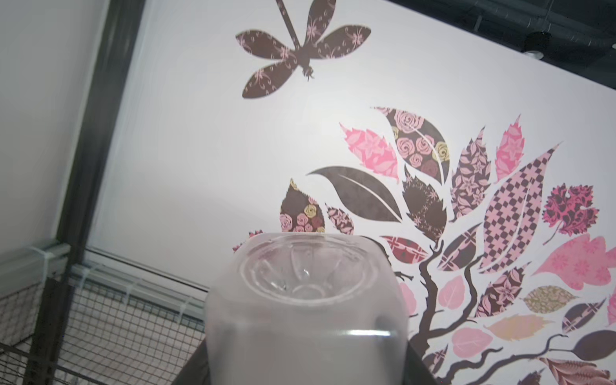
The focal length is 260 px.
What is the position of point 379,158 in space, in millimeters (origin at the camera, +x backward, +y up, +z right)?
(-423, 52, 114)

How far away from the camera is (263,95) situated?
40.7 centimetres

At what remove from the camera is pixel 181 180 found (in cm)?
42.7

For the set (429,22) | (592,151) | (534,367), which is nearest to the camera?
(429,22)

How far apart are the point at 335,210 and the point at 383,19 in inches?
11.12

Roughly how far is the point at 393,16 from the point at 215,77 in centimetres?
28.5

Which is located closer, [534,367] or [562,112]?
[562,112]

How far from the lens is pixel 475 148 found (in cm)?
42.0

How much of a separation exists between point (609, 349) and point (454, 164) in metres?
0.408

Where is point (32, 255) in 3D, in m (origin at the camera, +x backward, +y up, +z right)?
(-0.357, -0.082, -0.384)

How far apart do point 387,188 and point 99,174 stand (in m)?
0.467

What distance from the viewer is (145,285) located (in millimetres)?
438

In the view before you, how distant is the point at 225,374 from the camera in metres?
0.068

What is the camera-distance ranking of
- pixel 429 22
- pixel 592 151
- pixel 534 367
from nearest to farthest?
pixel 429 22 < pixel 592 151 < pixel 534 367

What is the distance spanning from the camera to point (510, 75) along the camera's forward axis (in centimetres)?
40.3

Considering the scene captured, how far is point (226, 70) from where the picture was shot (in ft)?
1.314

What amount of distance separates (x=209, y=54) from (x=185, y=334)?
0.448 m

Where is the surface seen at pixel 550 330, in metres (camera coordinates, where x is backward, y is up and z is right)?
(-0.467, -0.218, 0.411)

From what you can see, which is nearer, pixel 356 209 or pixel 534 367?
pixel 356 209

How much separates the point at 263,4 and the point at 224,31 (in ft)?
0.234

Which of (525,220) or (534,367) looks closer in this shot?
(525,220)

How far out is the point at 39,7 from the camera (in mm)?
283

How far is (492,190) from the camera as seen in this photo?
1.412ft
